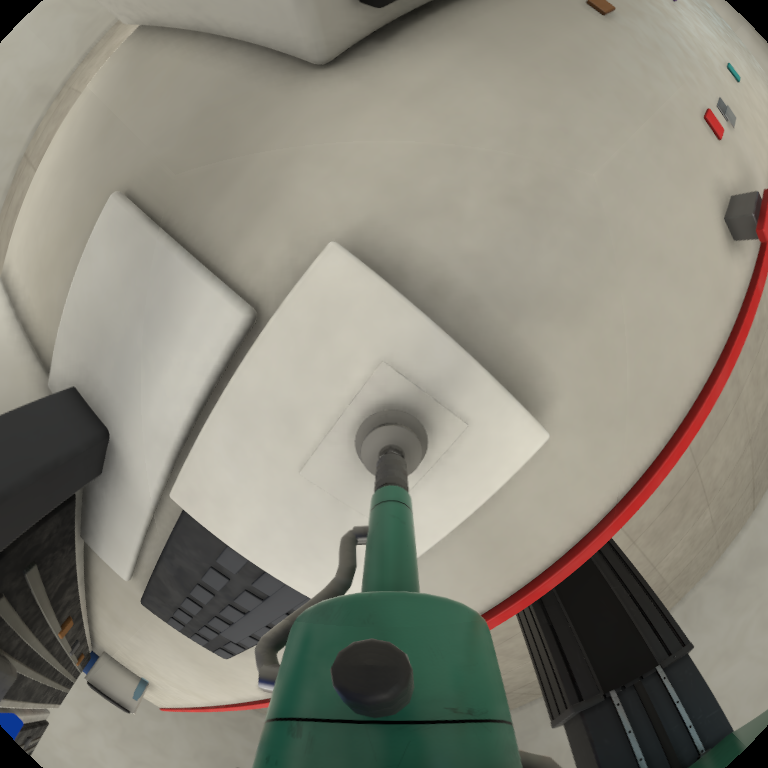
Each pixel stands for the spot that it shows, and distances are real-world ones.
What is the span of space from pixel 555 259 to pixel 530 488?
19.7 centimetres

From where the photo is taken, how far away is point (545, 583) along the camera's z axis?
263 millimetres

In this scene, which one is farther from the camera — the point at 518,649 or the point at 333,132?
the point at 518,649

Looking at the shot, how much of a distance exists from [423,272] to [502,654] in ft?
8.213

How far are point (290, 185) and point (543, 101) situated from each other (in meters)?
0.232

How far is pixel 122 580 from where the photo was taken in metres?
0.323

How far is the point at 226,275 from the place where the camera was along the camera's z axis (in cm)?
20.9

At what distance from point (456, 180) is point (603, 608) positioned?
2.351 feet

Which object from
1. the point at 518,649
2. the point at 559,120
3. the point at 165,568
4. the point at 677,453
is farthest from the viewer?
the point at 518,649

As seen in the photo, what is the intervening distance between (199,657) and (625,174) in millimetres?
988

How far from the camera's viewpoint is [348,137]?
0.594 feet

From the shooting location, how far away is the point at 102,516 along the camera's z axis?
0.854 ft

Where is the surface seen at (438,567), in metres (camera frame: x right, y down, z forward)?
(0.055, 0.186, 0.273)

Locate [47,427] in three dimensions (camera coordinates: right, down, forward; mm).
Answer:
(-310, 40, 161)

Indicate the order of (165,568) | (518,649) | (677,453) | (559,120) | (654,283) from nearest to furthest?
1. (559,120)
2. (654,283)
3. (677,453)
4. (165,568)
5. (518,649)

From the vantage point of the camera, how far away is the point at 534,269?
0.667ft

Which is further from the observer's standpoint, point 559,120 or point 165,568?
point 165,568

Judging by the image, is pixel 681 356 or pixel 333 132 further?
pixel 681 356

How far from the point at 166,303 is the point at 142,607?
22.55 inches

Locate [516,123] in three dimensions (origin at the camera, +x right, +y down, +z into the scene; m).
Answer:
(0.108, -0.212, 0.172)

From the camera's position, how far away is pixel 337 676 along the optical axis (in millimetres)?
29

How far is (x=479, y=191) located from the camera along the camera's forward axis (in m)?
0.190

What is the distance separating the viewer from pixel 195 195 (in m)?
0.191
